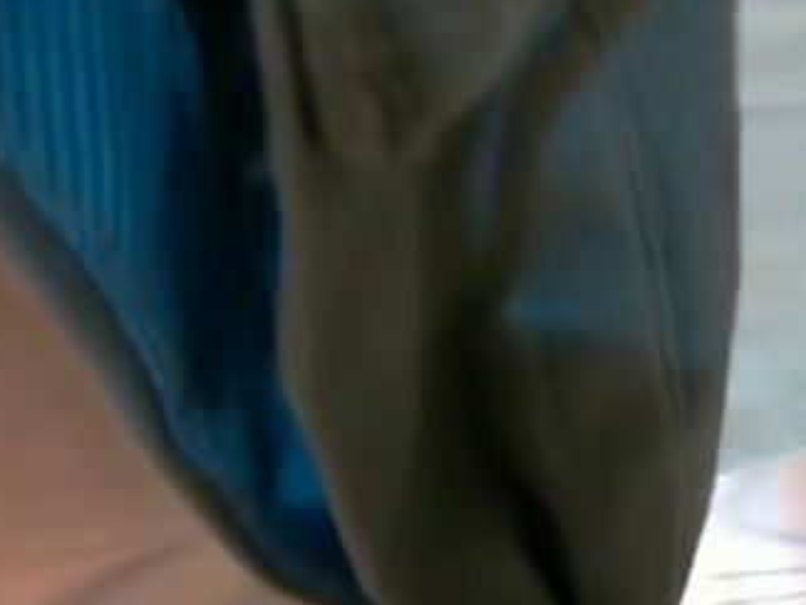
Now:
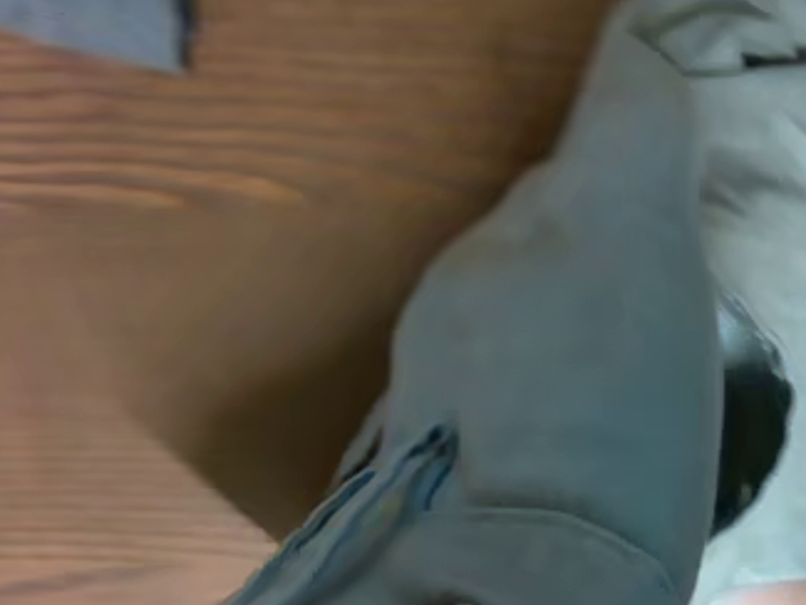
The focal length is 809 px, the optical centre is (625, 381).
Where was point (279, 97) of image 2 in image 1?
out of view
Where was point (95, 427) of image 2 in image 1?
out of view
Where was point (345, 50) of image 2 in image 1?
out of view
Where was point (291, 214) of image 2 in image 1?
out of view
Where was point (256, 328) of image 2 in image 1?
out of view
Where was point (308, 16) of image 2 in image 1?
out of view
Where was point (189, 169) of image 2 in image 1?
out of view
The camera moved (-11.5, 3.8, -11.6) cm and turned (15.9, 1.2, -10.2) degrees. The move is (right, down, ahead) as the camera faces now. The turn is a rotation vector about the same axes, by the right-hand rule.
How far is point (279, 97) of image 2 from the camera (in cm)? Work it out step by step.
Same point in image 1: out of view, so can't triangulate
Depth by eye ≈ 39.1 cm
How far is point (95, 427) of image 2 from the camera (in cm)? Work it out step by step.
Same point in image 1: out of view, so can't triangulate
Depth by eye ≈ 40.2 cm
